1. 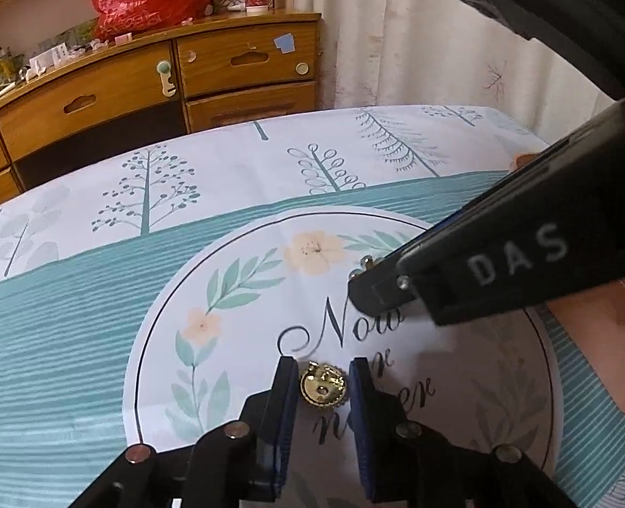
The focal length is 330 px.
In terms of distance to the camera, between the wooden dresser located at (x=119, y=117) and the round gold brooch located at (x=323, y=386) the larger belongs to the wooden dresser.
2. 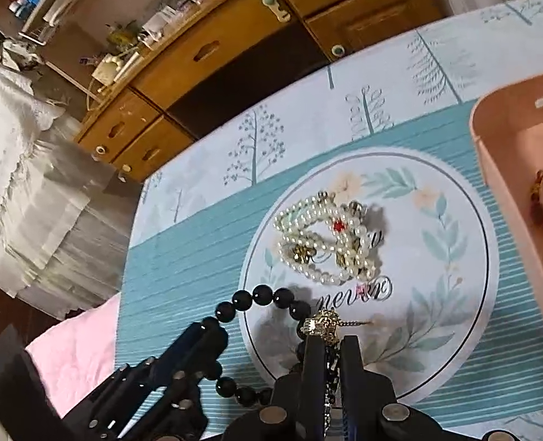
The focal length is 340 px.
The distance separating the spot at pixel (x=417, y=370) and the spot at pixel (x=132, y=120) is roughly 146 cm.
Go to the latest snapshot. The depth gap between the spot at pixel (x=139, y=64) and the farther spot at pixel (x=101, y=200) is 48 cm.
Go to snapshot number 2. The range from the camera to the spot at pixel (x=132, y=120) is 134 cm.
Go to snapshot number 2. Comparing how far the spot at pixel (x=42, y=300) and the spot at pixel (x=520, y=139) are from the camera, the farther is the spot at pixel (x=42, y=300).
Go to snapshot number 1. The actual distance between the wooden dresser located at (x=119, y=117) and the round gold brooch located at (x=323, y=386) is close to 89 cm.
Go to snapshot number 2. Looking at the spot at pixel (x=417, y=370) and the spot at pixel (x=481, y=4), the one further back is the spot at pixel (x=481, y=4).
